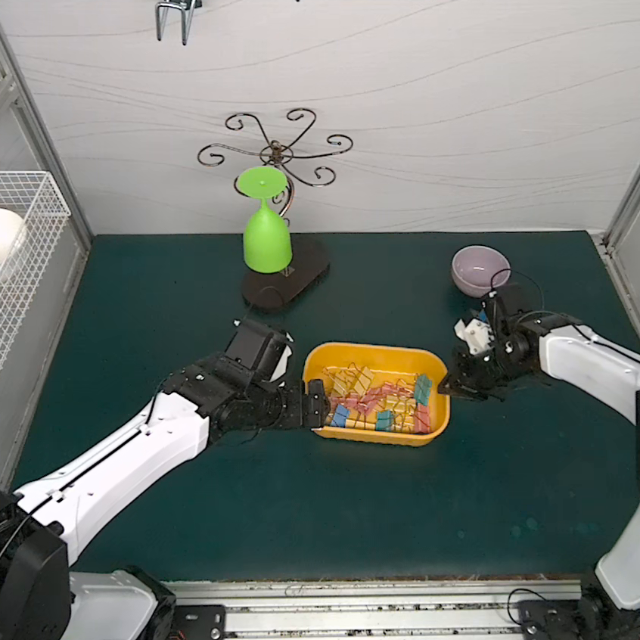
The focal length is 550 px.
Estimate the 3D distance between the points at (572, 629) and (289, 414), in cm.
48.2
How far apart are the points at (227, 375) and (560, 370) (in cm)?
39.8
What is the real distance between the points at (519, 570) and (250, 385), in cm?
50.4
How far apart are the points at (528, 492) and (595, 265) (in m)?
0.570
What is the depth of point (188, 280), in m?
1.136
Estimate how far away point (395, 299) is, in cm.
117.4
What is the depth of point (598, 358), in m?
0.607
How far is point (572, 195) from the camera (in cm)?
119.0
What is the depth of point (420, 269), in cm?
118.4
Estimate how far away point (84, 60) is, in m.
0.951
